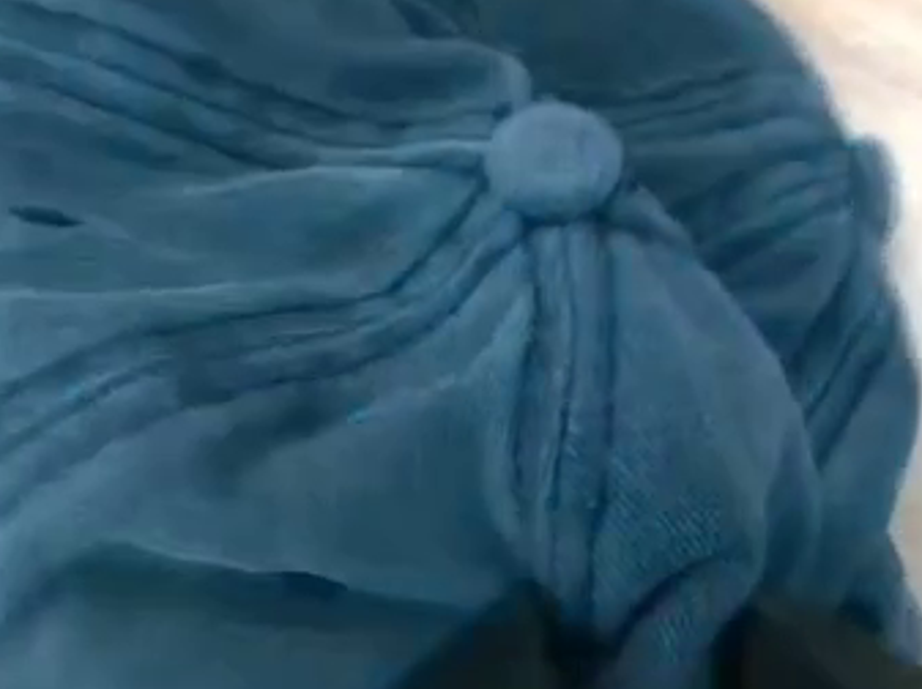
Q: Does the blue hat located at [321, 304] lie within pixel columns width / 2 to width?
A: no
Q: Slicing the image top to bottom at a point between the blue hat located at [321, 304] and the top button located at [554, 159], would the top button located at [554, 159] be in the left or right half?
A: right
